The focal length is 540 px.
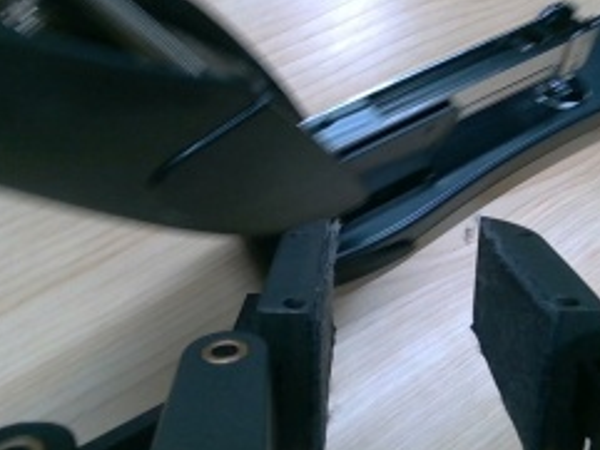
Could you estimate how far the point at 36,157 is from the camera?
0.330ft

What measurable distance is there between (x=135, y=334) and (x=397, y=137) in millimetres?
105

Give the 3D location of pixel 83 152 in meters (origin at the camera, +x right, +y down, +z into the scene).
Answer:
(-0.039, -0.013, 0.103)

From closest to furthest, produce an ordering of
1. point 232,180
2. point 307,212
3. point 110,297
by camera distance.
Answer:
1. point 232,180
2. point 307,212
3. point 110,297

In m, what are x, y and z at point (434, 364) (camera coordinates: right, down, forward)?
(0.042, 0.043, 0.165)

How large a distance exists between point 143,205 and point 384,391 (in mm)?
91

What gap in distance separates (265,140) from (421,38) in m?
0.167

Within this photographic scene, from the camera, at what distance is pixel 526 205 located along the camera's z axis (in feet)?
0.641

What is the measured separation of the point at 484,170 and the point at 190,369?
14.6 centimetres

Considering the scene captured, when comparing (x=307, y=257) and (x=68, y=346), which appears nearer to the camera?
(x=307, y=257)

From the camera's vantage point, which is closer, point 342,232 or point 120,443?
point 120,443

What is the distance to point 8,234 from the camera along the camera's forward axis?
20.9 centimetres

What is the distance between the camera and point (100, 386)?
0.172 meters

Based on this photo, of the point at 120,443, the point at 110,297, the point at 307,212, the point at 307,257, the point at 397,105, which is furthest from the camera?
the point at 110,297

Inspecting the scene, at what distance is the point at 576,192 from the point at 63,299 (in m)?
0.189

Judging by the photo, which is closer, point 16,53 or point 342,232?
point 16,53

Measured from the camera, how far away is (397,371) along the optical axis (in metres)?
0.165

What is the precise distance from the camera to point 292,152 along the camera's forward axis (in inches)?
4.96

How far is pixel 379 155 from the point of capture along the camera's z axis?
0.546ft

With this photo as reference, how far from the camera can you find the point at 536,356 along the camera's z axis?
0.249 feet

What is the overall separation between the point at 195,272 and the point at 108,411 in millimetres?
52

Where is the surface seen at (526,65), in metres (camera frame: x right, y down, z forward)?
(0.076, -0.053, 0.175)

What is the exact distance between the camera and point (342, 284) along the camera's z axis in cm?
18.2
